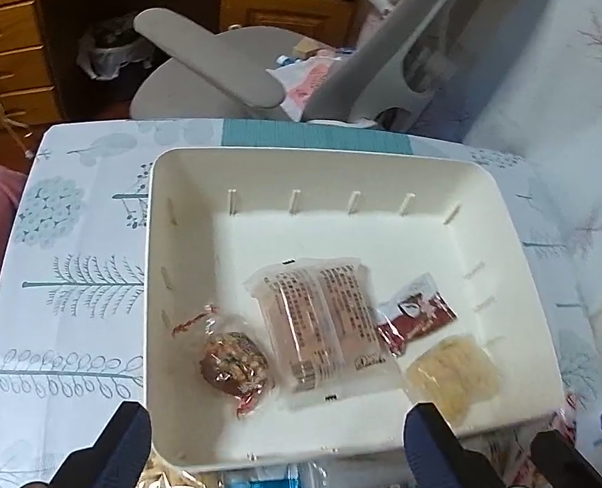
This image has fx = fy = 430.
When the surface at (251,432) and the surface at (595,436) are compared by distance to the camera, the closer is the surface at (251,432).
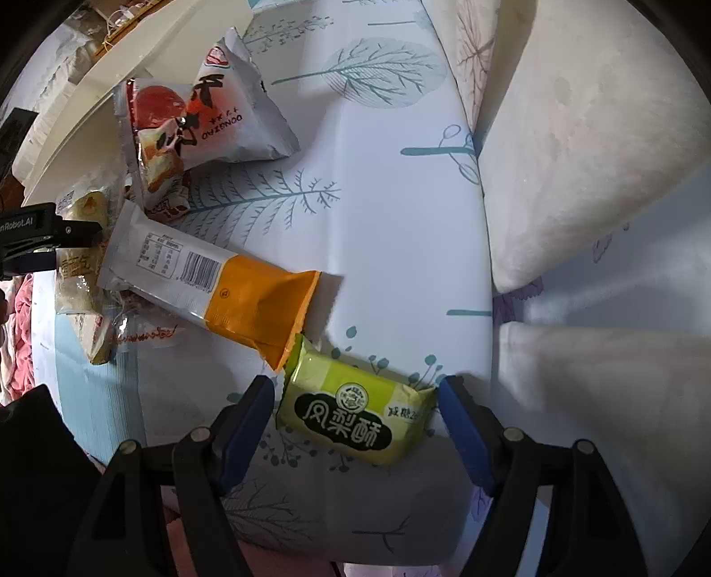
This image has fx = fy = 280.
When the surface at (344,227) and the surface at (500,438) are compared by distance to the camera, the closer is the surface at (500,438).
